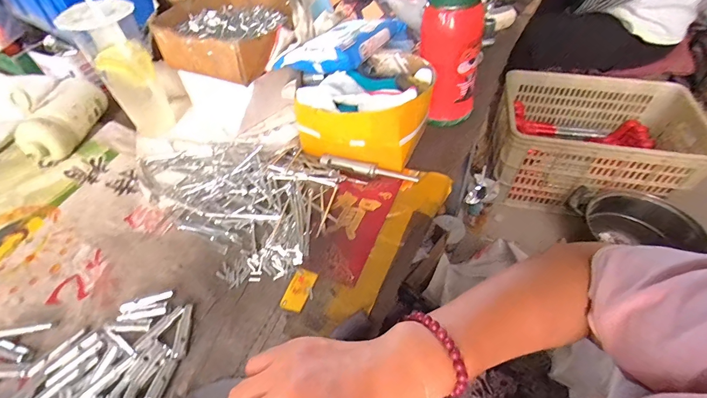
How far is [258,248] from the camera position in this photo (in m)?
0.40

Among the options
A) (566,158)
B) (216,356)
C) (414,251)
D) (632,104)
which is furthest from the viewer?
(632,104)

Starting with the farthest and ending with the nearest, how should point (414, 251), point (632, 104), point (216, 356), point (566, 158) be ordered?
point (632, 104) > point (566, 158) > point (414, 251) > point (216, 356)

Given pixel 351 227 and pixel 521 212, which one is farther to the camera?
pixel 521 212

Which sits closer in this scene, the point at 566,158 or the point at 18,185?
the point at 18,185

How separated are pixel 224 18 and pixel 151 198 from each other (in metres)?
0.31

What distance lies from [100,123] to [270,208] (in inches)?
15.50

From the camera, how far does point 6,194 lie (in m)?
0.49

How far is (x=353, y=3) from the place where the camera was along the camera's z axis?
0.59m

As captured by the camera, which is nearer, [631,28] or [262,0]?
[262,0]

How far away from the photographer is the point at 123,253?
0.42m

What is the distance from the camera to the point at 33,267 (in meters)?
0.41

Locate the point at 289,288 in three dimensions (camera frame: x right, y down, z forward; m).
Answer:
(-0.067, 0.094, 0.370)

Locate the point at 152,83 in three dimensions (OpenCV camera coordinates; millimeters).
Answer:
(-306, -176, 534)

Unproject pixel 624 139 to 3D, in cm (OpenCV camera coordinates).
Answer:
(89.3, -19.4, 115.6)

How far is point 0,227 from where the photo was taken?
1.489ft

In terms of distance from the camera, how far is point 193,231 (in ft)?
1.41

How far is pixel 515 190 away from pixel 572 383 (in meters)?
0.63

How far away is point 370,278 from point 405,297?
0.475 ft

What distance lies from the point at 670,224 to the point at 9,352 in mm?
1367

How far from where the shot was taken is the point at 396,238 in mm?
396

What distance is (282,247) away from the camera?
0.40 metres

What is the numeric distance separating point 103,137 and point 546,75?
4.056ft
